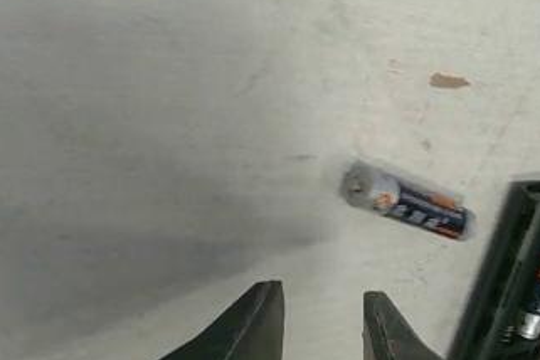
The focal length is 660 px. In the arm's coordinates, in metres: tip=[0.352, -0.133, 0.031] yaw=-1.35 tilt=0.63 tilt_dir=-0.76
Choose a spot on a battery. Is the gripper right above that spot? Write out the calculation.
Battery: at (370, 189)
Where the gripper would land: (283, 260)
Offset right in the image ≈ 0.023 m
Offset up in the image ≈ 0.015 m
Image right, in the arm's axes = (cos(yaw), sin(yaw)) = (cos(-1.35), sin(-1.35)) = (0.219, -0.976)
Image up, in the arm's axes = (-sin(yaw), cos(yaw)) = (0.976, 0.219)
Move = offset right · image right + offset up · image up = 0.023 · (0.219, -0.976) + 0.015 · (0.976, 0.219) = (0.020, -0.019) m
Target = tip + move = (0.352, -0.133) + (0.020, -0.019) = (0.372, -0.152) m
Distance to move = √(0.020² + (-0.019)²) = 0.028 m
Lined up (within 0.02 m)? 0.028 ≥ 0.02, so no
